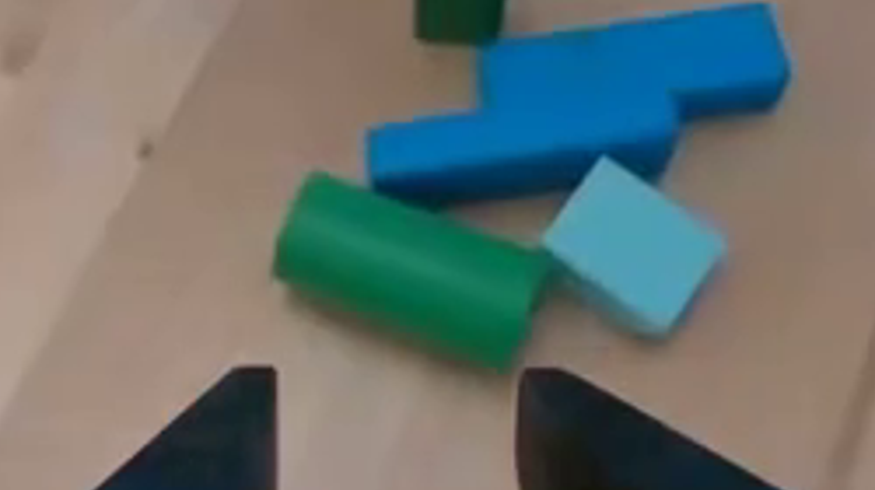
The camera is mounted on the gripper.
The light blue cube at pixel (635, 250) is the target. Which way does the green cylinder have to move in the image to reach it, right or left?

Right.

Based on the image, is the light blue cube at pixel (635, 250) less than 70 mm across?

Yes.

